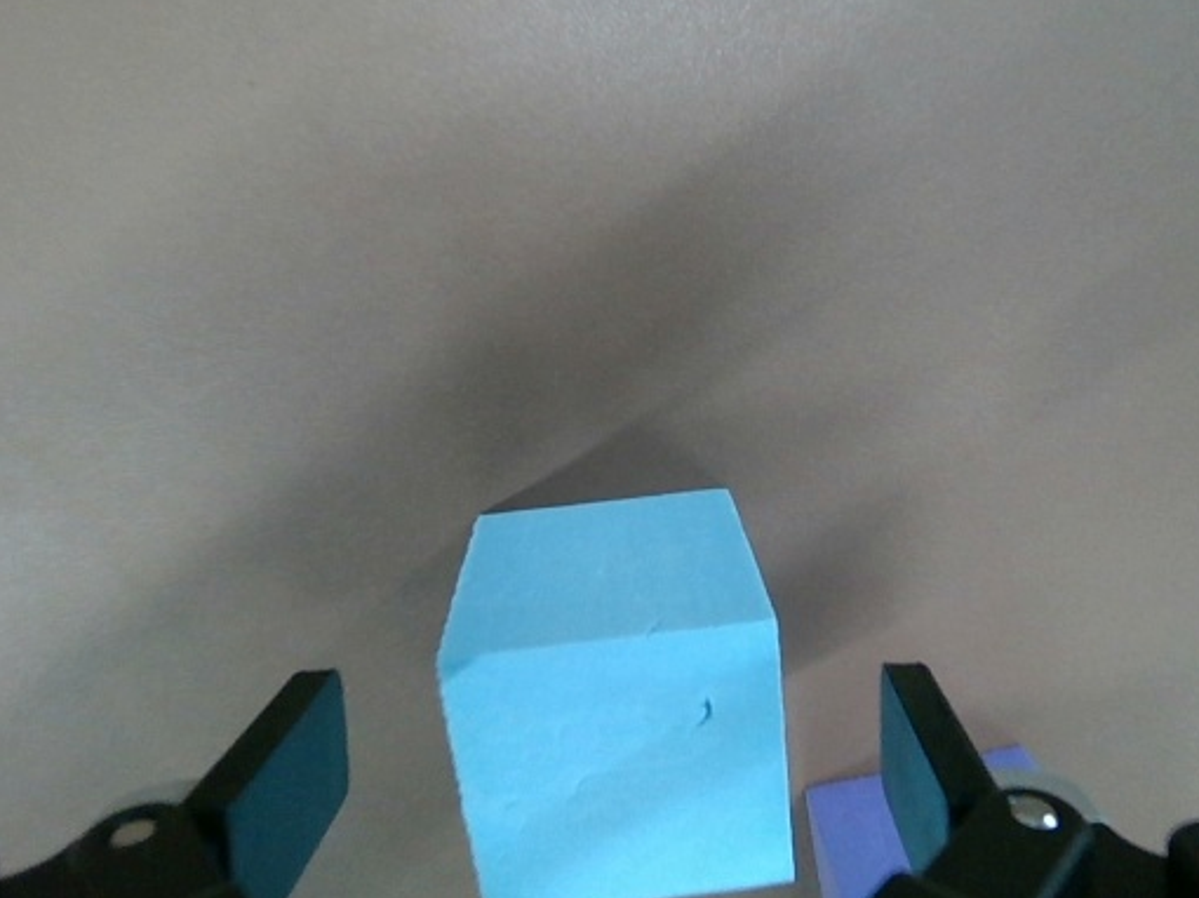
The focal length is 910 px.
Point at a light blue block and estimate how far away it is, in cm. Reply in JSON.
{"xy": [607, 659], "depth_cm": 15.5}
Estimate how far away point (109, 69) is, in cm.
18.3
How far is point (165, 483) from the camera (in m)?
0.207
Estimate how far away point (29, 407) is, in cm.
20.1
